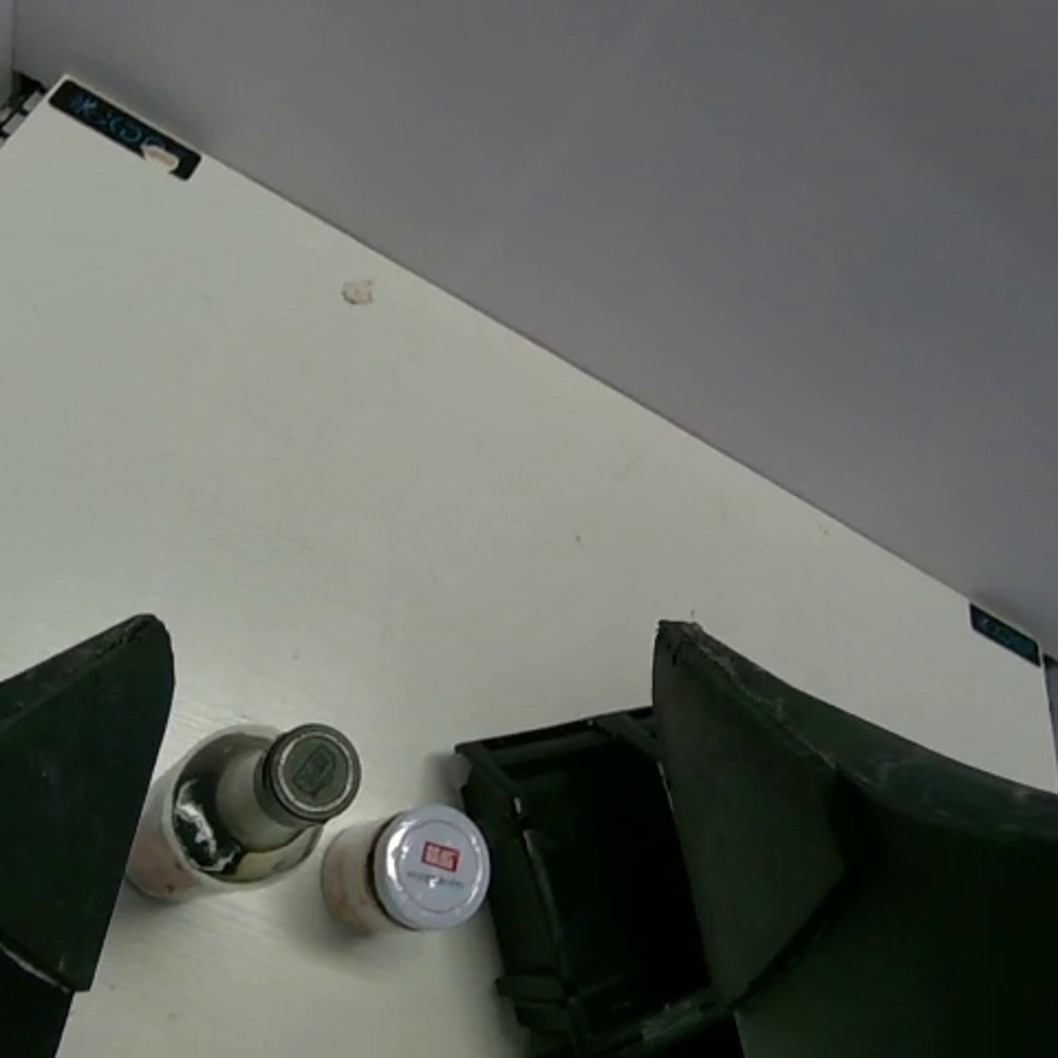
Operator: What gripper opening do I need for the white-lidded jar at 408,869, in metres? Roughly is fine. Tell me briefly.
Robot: The white-lidded jar at 408,869 measures 0.06 metres across.
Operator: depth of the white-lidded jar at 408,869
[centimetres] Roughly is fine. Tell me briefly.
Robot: Measured from the camera, the white-lidded jar at 408,869 is 44 centimetres away.
